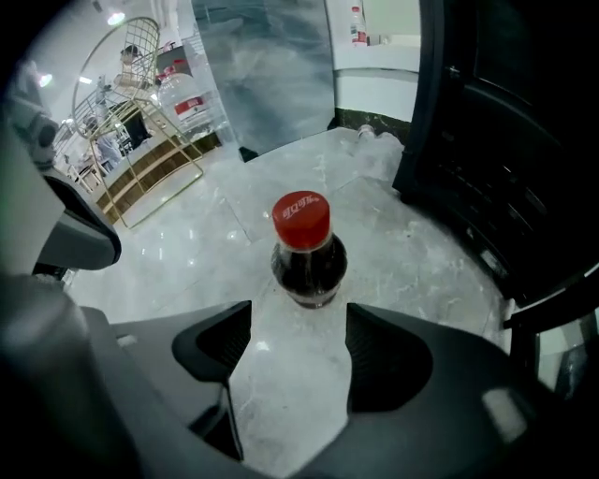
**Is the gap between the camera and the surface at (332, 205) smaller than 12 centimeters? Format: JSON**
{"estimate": false}

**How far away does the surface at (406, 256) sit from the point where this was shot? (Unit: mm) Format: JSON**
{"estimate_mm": 190}

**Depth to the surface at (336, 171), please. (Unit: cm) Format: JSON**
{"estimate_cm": 35}

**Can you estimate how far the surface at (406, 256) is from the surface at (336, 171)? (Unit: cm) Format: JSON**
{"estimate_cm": 26}

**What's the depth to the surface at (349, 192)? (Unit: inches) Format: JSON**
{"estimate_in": 12}

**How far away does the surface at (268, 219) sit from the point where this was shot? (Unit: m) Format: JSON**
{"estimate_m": 0.28}

